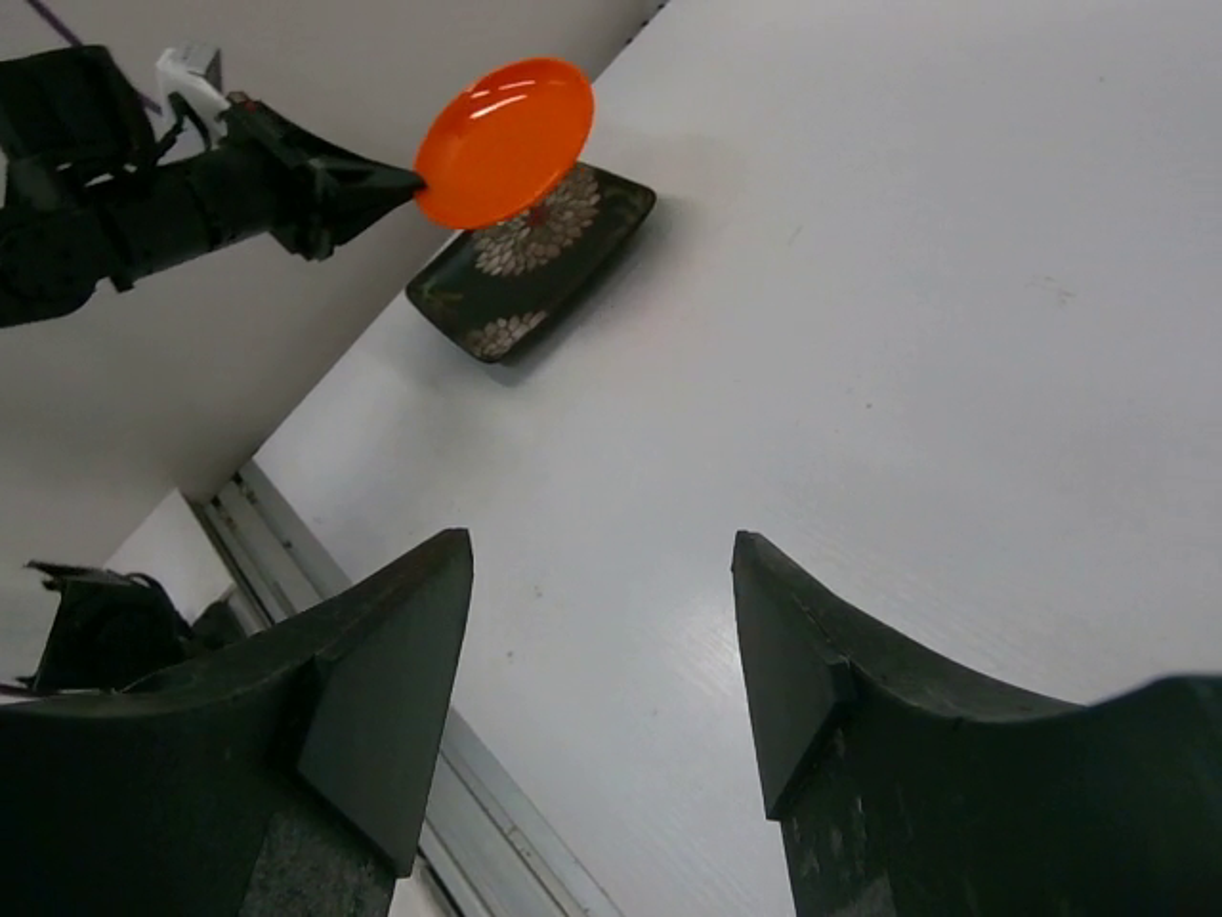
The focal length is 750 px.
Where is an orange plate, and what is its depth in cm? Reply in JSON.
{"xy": [503, 144], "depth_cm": 54.6}
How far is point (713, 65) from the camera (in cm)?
69.3
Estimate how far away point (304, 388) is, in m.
0.77
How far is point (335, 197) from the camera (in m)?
0.49
